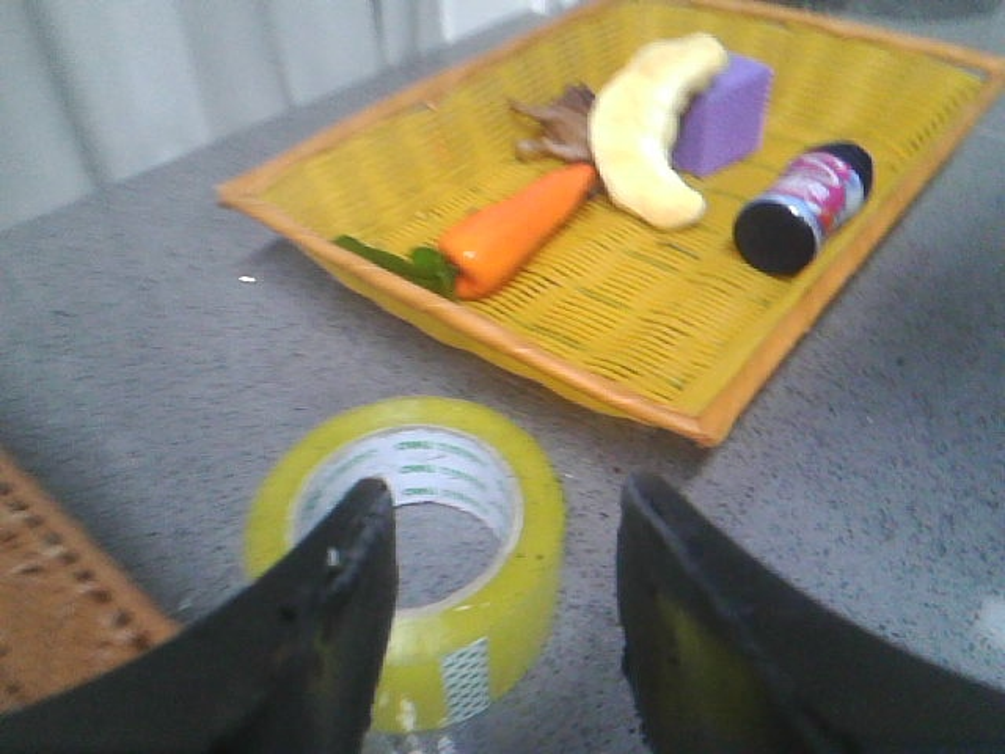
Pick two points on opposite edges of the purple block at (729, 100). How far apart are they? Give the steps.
Physical size: about 7.5 cm
Edge pixels: (710, 171), (741, 57)
Size in pixels = sqrt((741 - 710)^2 + (171 - 57)^2) = 118 px
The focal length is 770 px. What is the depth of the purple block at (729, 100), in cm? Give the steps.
Distance from the camera = focal length * physical size / size in pixels = 770 * 7.5 / 118 = 48.9 cm
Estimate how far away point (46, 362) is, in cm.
40.3
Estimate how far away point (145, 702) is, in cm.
5.7
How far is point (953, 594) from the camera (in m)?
0.30
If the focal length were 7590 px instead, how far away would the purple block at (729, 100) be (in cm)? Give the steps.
Distance from the camera = focal length * physical size / size in pixels = 7590 * 7.5 / 118 = 482.4 cm
